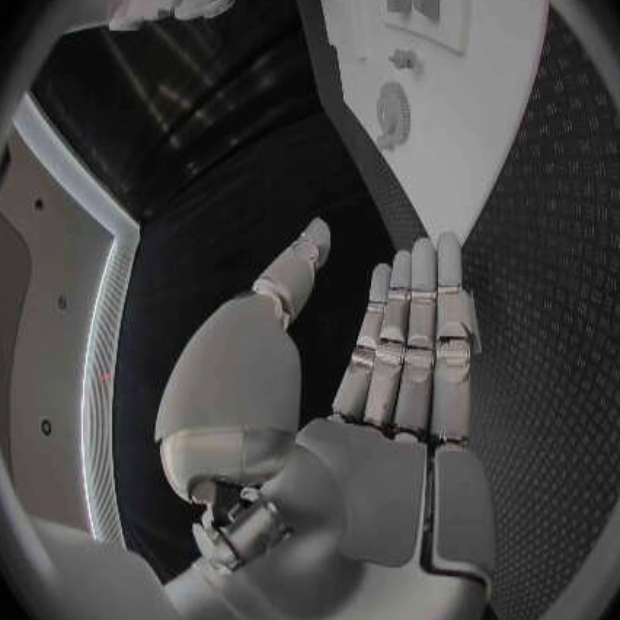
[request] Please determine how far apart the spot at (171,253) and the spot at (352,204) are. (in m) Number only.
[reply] 1.145
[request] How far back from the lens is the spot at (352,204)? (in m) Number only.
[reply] 0.968
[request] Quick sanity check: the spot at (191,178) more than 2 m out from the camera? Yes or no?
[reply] no
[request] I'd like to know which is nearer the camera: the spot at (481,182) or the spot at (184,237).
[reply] spot at (481,182)
